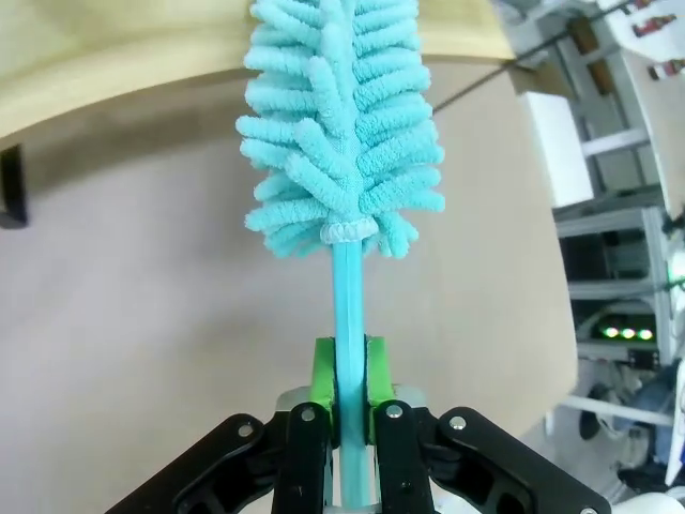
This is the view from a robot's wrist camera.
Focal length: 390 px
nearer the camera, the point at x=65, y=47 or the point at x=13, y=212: the point at x=65, y=47
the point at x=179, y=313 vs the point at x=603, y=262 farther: the point at x=603, y=262
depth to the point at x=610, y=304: 167.9 centimetres
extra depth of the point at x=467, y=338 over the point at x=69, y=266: 15.6 centimetres
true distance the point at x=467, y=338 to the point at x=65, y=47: 44.6 centimetres
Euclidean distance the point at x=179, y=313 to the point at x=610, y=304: 206.2 centimetres
